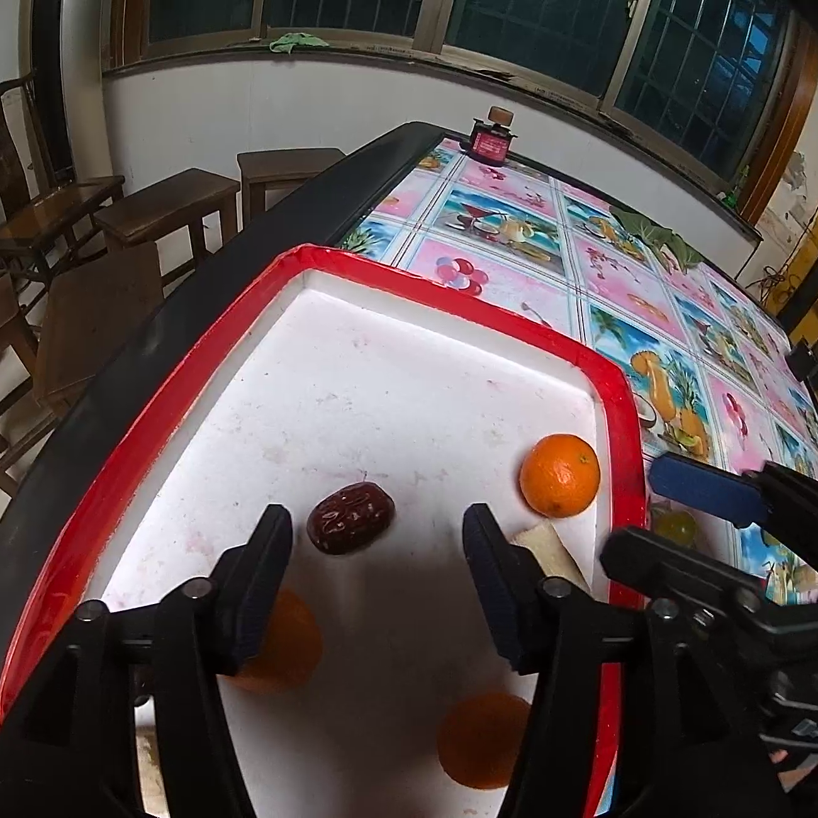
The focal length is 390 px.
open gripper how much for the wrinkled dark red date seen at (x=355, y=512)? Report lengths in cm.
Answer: 2.2 centimeters
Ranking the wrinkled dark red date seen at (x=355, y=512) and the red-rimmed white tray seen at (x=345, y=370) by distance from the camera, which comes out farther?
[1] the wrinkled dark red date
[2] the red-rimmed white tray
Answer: [2]
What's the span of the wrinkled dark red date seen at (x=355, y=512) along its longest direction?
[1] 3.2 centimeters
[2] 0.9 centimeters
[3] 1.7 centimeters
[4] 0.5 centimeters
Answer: [1]
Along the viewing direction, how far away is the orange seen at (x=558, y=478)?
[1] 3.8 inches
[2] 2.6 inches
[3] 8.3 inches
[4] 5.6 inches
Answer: [4]
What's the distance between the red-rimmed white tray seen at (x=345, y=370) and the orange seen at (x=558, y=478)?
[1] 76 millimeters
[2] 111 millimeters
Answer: [2]
